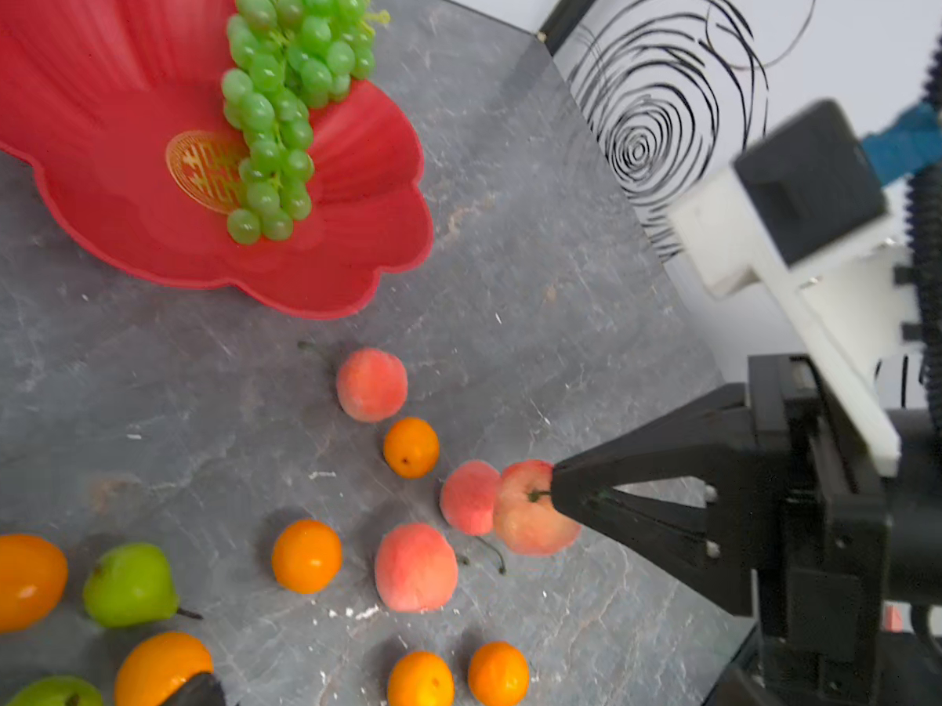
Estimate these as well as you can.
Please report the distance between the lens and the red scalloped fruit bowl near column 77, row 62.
The red scalloped fruit bowl near column 77, row 62 sits 29 centimeters from the camera.
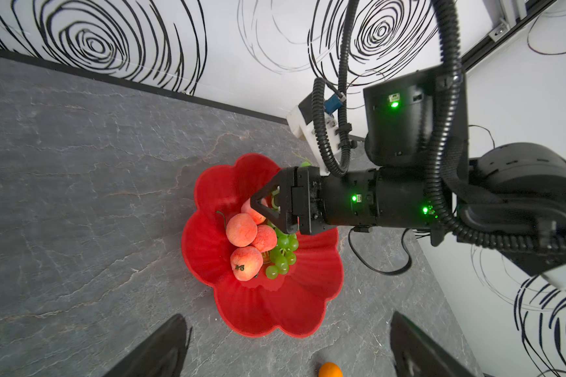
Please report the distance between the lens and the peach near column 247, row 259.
The peach near column 247, row 259 sits 29 centimeters from the camera.
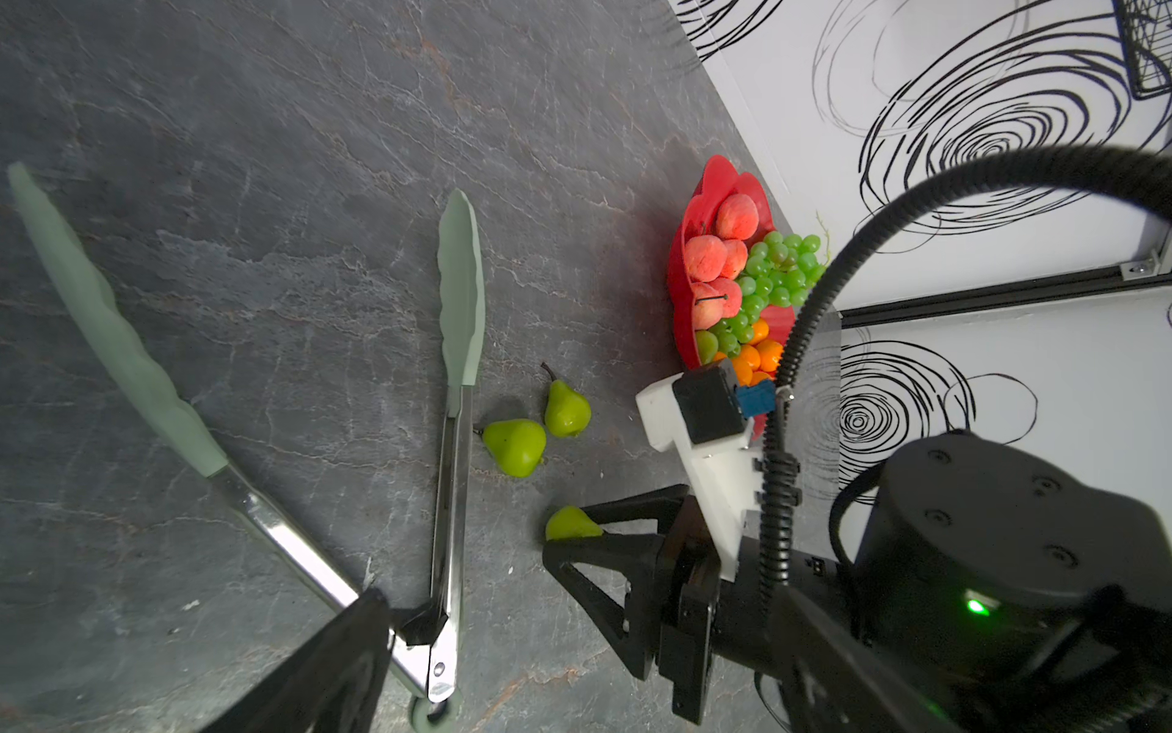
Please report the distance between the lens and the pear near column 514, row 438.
The pear near column 514, row 438 sits 22 centimeters from the camera.
